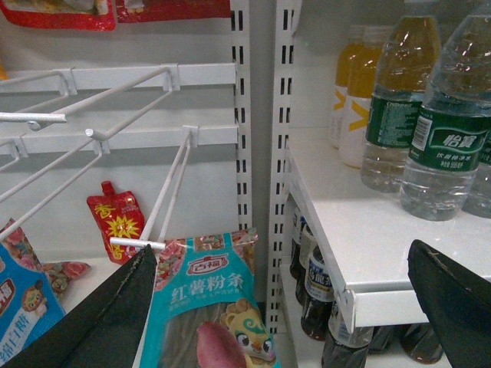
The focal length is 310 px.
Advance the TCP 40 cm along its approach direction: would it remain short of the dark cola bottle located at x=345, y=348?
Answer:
No.
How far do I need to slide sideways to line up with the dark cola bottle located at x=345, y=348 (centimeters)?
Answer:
11.8 cm right.
